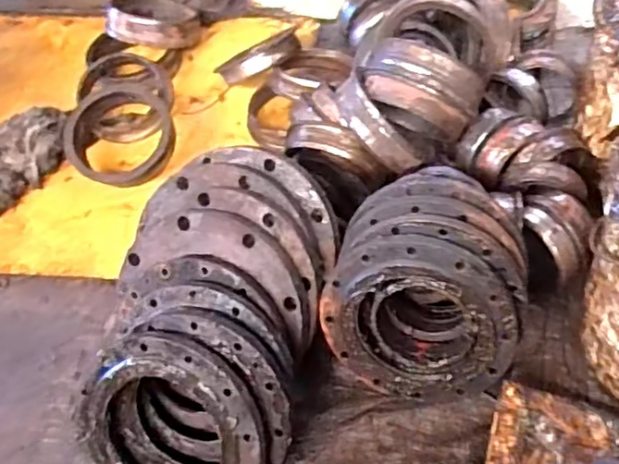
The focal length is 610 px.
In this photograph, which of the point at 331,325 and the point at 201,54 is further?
the point at 201,54

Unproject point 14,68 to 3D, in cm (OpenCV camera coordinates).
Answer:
(-56.0, -32.4, 127.3)

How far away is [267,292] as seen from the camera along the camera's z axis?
0.770m

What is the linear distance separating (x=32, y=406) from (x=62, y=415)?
63 mm

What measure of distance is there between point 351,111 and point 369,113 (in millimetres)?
32

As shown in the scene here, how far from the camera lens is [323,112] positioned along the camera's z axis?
897 millimetres

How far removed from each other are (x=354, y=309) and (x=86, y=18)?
92.4cm

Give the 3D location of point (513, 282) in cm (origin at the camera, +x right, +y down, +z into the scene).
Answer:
(24.5, 5.8, 69.1)

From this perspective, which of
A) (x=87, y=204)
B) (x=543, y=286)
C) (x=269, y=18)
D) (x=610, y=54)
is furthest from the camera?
(x=269, y=18)

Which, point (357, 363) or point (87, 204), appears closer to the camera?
point (357, 363)

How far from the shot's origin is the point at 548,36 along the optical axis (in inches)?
42.50

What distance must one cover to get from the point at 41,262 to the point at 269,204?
0.458m

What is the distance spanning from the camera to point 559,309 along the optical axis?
0.809m

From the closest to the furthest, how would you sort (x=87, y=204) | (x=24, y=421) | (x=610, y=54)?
(x=610, y=54), (x=24, y=421), (x=87, y=204)

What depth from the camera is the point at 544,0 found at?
3.407ft

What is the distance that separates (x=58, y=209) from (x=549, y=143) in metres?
0.794

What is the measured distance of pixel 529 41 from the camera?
1046mm

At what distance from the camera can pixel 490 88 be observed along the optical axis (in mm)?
948

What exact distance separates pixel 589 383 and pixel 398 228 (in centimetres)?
33.2

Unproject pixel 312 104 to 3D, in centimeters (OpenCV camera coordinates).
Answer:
(1.2, -19.3, 91.1)

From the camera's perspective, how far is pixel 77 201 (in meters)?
1.062

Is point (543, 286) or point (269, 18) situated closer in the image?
point (543, 286)

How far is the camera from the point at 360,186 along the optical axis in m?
0.959
